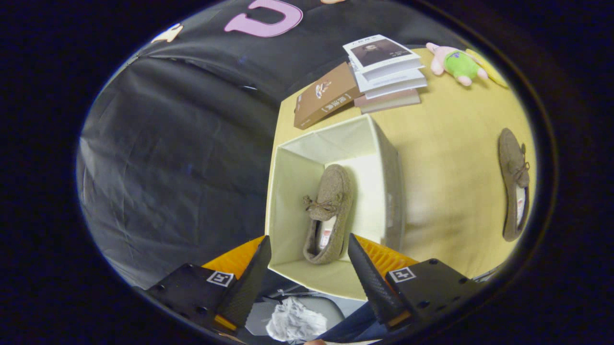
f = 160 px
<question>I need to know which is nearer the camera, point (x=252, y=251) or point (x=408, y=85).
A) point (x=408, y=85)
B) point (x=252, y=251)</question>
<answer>B) point (x=252, y=251)</answer>
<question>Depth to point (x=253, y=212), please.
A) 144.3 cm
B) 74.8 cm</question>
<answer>B) 74.8 cm</answer>
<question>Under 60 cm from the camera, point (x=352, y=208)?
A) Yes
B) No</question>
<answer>A) Yes</answer>
